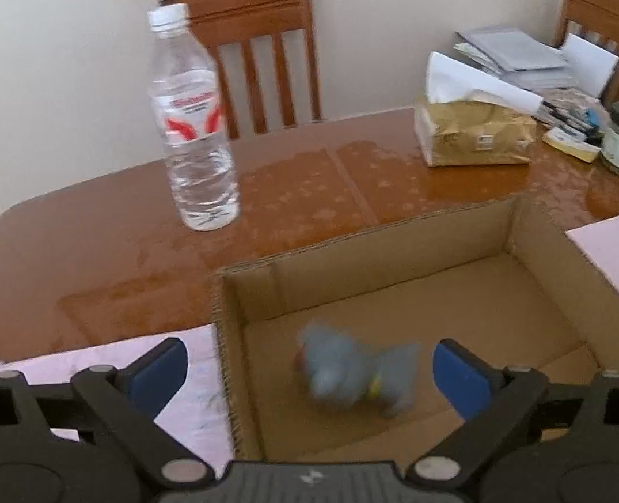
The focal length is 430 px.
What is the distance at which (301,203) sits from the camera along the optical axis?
1.463 ft

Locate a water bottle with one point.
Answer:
(192, 121)

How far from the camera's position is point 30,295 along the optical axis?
382mm

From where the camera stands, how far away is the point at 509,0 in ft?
3.679

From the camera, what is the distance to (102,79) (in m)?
0.994

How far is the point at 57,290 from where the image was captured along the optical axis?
0.384 m

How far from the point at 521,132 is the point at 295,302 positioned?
32.6cm

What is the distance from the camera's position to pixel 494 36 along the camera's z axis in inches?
43.66

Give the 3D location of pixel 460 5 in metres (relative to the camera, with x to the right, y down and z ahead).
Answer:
(0.466, -0.756, 1.108)

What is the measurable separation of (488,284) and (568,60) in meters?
1.174

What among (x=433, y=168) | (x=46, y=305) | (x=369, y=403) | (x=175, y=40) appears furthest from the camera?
(x=433, y=168)

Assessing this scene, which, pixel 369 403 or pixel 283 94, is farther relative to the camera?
pixel 283 94

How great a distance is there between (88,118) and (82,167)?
0.528 ft

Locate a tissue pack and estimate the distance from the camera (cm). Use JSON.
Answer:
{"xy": [476, 129], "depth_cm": 43.6}

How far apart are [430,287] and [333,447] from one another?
151 mm

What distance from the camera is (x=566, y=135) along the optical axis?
1.610 feet

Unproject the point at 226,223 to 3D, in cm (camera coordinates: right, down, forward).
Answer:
(-8.4, -2.8, 43.1)

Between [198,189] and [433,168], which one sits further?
[433,168]

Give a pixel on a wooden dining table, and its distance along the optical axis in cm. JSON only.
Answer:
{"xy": [97, 259], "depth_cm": 41.2}

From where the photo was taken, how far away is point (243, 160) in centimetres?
51.8
